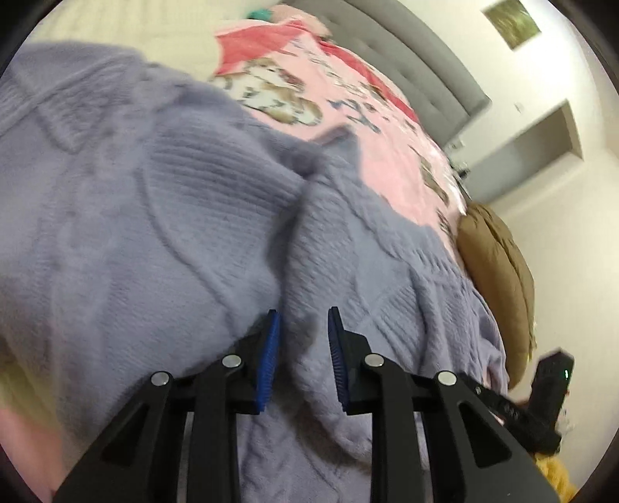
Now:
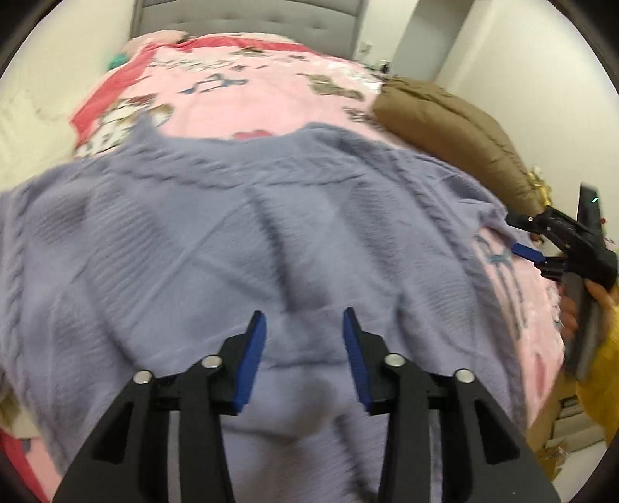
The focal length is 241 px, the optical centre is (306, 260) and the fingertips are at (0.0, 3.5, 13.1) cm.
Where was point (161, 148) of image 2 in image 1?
[365, 189]
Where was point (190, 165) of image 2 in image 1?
[382, 223]
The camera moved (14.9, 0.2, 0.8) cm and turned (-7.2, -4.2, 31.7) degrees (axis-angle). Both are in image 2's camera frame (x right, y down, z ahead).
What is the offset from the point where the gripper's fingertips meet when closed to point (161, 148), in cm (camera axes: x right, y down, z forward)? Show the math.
In image 1: (365, 189)
Lens distortion: too large to triangulate
Estimated depth ~ 17.6 cm
Right of the camera ~ -13.5 cm
Down from the camera ~ -10.4 cm
Offset = (right, down, depth) - fingertips = (-13.5, -10.4, 17.6) - (0.0, 3.5, 13.1) = (-13.5, -13.9, 4.5) cm
Between the fingers? no
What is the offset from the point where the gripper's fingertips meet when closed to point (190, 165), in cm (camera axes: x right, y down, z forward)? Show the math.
In image 1: (382, 223)
Lens distortion: too large to triangulate
Estimated depth ~ 19.6 cm
Right of the camera ~ -11.0 cm
Down from the camera ~ -9.1 cm
Offset = (right, down, depth) - fingertips = (-11.0, -9.1, 19.6) - (0.0, 3.5, 13.1) = (-11.0, -12.6, 6.5) cm
Between the fingers? no
